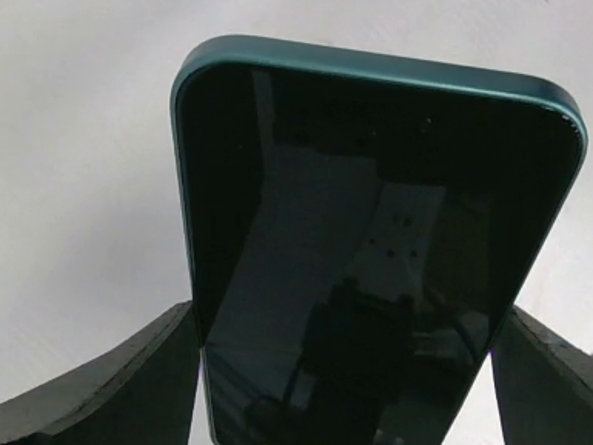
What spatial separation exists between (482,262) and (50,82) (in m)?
0.255

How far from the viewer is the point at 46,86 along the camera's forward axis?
306 mm

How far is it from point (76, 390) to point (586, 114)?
1.080 ft

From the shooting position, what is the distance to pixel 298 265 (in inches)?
4.97

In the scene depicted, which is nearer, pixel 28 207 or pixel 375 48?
pixel 28 207

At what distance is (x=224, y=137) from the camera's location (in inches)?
4.22

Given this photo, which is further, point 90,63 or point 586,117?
point 586,117

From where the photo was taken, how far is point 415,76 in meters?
0.097

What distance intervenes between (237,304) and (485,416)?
246 mm

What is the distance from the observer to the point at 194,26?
0.315m

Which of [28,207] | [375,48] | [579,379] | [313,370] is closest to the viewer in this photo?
[579,379]

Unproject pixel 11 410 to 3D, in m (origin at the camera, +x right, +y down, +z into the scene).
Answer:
(-0.040, 0.026, 0.087)

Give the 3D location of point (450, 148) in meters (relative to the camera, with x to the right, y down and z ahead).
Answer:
(0.027, -0.013, 0.103)

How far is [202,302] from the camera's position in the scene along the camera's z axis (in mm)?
138

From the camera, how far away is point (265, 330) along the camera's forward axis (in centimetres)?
14.2

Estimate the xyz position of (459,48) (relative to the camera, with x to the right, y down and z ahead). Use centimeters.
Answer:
(9.1, -9.6, 33.0)

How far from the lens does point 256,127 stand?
0.344ft

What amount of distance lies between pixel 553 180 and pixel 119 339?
0.830 ft

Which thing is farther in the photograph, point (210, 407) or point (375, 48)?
point (375, 48)

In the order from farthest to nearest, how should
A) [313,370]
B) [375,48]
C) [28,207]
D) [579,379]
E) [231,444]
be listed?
[375,48] > [28,207] > [231,444] > [313,370] > [579,379]

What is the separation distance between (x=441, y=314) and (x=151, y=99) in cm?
22.3

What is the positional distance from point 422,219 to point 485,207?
1.2 cm

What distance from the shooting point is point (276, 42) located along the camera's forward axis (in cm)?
10.3
